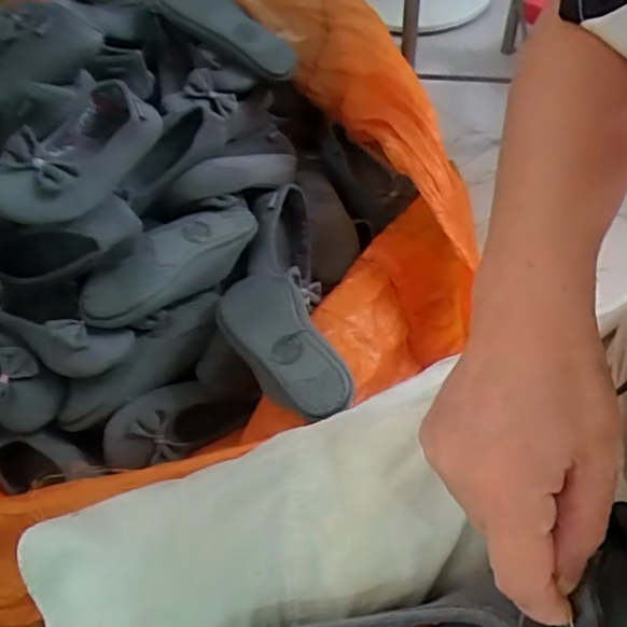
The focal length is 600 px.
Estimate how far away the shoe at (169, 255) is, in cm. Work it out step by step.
Opposite edges: (80, 306), (257, 222)
True size across the view ~ 24.6 cm
Size in the image = sqrt((257 - 80)**2 + (306 - 222)**2) = 196 px
Distance = focal length * true size / size in the image = 600 * 24.6 / 196 = 75.3 cm
